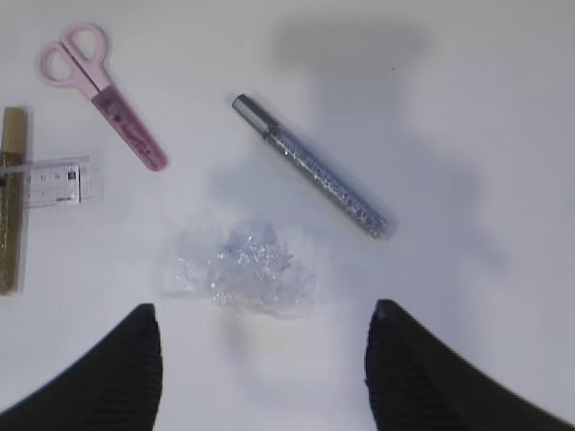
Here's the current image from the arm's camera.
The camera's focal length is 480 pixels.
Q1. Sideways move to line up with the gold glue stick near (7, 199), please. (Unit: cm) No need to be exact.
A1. left 17

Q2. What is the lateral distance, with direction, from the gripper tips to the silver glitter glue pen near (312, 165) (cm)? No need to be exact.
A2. right 4

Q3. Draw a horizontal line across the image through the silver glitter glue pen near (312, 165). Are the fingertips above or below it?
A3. Below.

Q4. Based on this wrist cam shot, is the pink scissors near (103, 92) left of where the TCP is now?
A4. Yes.

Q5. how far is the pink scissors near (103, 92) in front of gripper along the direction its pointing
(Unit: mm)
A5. 238

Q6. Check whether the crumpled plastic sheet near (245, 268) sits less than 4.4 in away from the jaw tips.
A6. No.

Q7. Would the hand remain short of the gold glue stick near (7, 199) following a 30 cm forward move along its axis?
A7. No.

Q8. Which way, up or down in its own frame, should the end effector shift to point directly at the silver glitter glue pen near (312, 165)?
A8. down

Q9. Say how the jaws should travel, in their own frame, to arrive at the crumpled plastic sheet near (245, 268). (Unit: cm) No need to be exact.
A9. left 1, down 9, forward 17

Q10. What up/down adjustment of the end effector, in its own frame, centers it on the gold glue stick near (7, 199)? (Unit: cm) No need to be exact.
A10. down 5

